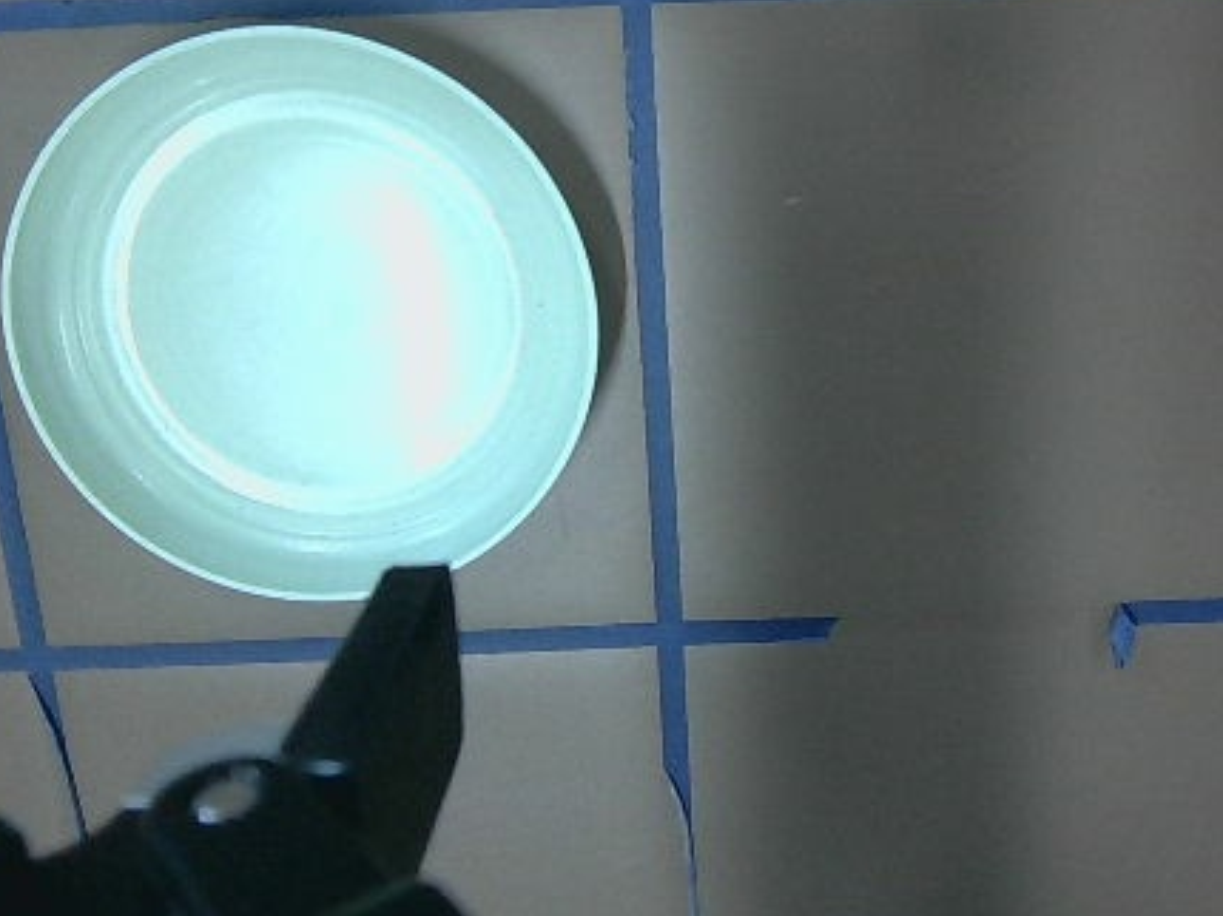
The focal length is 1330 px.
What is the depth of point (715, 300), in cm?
47.1
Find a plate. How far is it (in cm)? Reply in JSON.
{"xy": [300, 325], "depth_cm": 46.6}
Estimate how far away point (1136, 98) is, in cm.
45.4
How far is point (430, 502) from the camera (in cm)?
47.8
